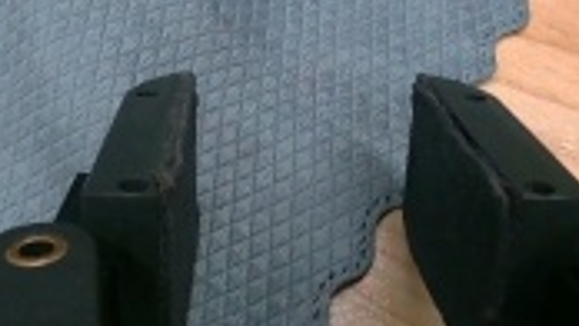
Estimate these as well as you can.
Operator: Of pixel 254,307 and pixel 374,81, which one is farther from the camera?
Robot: Pixel 374,81.
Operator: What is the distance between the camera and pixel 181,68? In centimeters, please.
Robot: About 10.6 centimetres.
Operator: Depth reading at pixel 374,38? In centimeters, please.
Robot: About 12.7 centimetres.
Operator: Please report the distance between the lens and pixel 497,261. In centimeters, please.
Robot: About 7.2 centimetres.
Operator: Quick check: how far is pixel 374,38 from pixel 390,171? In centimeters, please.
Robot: About 3.0 centimetres.
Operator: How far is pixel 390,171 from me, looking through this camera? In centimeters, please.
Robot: About 10.7 centimetres.
